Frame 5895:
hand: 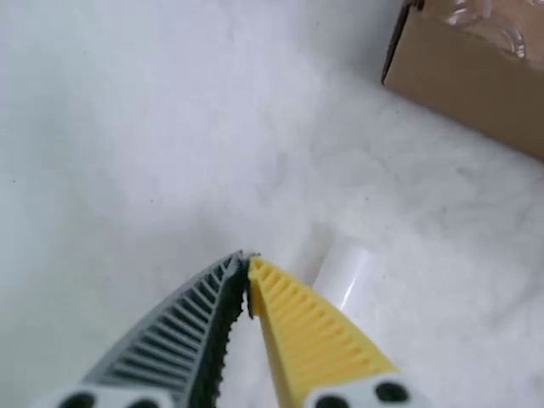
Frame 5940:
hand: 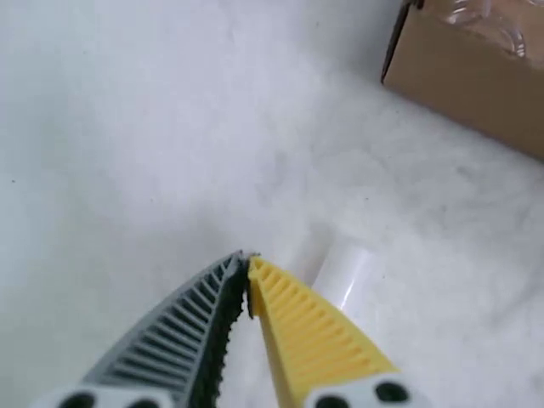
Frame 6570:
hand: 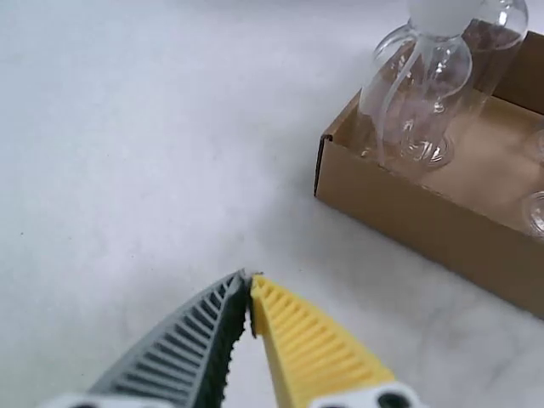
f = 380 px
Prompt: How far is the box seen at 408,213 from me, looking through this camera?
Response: 21.7 cm.

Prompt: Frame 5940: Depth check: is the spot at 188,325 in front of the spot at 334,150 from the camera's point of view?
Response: Yes.

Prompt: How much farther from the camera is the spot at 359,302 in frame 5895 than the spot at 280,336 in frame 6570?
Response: 4.9 cm.

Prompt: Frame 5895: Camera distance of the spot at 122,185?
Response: 19.0 cm.

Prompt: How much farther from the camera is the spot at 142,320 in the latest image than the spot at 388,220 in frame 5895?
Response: 4.5 cm.

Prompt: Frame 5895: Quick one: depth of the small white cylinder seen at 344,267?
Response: 15.3 cm.

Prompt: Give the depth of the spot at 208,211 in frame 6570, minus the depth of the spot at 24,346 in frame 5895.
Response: 6.9 cm.

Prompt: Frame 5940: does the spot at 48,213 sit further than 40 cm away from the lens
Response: No.

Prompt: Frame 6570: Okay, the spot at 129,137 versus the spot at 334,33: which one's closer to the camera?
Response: The spot at 129,137.

